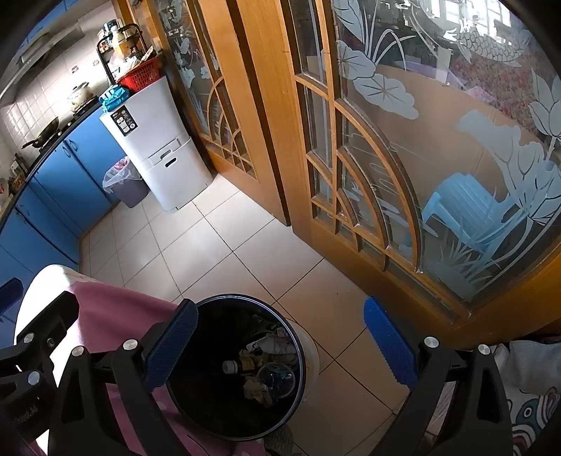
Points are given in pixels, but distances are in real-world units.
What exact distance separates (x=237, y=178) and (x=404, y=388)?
1.117 metres

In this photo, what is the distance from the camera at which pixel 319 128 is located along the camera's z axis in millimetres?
398

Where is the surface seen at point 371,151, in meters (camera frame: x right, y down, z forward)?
(0.160, -0.152, 0.334)

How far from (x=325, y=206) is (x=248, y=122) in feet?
1.096

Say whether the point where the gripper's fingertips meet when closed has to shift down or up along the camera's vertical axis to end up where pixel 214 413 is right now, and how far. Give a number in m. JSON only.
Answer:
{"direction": "down", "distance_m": 0.264}

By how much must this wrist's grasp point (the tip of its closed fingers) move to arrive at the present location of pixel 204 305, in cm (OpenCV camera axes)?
(-11.5, 6.5, 16.8)

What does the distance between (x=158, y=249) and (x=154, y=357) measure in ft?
3.610

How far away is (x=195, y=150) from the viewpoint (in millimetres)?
1020

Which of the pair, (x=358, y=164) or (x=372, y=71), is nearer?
(x=372, y=71)

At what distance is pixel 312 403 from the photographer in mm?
522

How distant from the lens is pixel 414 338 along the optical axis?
2.66 inches

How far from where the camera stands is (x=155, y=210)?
118.1 cm

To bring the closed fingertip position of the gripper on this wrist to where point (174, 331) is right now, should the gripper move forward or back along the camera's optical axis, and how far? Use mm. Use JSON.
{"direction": "back", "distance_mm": 49}

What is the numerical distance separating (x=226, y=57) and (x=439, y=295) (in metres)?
0.778

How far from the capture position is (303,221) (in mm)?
737

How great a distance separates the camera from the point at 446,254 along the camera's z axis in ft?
1.061

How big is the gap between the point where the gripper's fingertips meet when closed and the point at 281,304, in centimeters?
63.7

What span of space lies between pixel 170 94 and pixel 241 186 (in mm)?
599

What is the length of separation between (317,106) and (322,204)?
274mm

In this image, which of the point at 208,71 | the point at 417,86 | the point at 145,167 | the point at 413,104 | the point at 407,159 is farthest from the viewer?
the point at 145,167

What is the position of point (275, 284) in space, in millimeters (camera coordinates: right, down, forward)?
(-19, 172, 782)

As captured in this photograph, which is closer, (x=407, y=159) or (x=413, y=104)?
(x=413, y=104)

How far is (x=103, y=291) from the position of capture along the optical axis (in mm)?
254

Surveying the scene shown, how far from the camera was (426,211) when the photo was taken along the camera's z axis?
0.315 metres

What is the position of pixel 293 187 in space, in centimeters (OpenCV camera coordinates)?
(4.0, -14.9, 62.9)

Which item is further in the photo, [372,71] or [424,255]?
[424,255]

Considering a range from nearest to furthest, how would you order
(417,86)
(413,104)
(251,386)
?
(417,86), (413,104), (251,386)
